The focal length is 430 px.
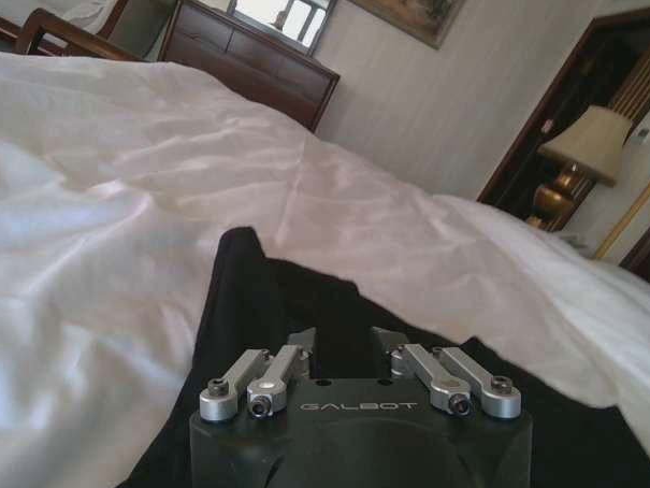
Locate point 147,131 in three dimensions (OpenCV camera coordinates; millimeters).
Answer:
(-258, -163, 613)

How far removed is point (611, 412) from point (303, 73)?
2.78 meters

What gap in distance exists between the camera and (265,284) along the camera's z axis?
0.33 metres

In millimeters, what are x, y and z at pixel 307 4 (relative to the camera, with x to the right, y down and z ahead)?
(-126, -1754, 3094)

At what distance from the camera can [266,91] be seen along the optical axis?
2.89m

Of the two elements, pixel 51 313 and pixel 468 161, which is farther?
pixel 468 161

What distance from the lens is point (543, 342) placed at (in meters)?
0.63

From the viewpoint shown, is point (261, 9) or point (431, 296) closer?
point (431, 296)

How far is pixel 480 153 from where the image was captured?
355.5 cm

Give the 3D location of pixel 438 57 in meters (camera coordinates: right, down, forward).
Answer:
(0.882, -1.445, 3.276)

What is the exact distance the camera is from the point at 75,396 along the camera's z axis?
206mm

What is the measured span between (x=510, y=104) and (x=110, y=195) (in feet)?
12.03

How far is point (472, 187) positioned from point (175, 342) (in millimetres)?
3697

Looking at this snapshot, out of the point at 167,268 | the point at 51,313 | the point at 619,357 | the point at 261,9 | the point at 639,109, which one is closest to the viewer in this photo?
the point at 51,313

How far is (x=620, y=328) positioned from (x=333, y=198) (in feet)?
1.94

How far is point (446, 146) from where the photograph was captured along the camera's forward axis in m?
3.52

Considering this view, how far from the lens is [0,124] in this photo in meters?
0.41

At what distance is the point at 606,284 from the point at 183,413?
3.255 feet

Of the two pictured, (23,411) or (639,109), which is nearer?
(23,411)

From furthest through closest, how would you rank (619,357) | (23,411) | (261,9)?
(261,9)
(619,357)
(23,411)

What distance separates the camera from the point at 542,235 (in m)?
1.25

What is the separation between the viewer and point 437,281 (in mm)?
631

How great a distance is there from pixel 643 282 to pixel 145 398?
2.06m
